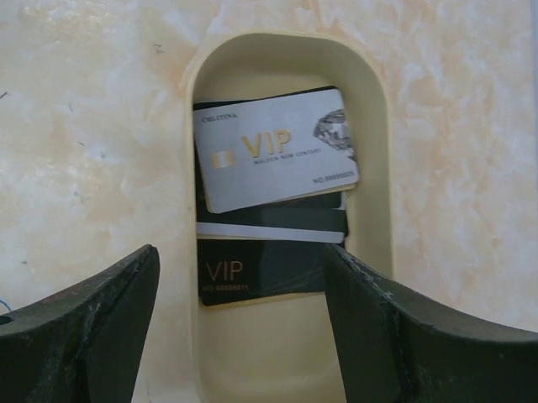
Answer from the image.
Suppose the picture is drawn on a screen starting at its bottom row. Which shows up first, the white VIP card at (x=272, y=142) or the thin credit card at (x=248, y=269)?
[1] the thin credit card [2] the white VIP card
[1]
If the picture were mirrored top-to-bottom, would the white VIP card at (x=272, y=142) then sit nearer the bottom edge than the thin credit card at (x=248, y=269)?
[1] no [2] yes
[2]
